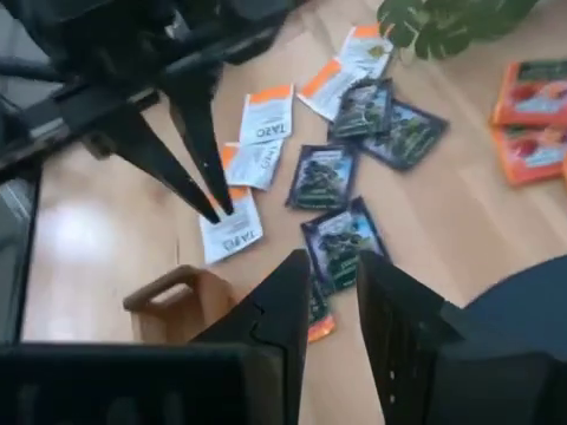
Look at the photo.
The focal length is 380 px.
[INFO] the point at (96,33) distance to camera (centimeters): 17.5
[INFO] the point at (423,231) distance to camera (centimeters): 31.6
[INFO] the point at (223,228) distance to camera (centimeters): 40.2
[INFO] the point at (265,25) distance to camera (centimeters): 20.6
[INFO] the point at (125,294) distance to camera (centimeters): 42.5
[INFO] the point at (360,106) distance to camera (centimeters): 39.5
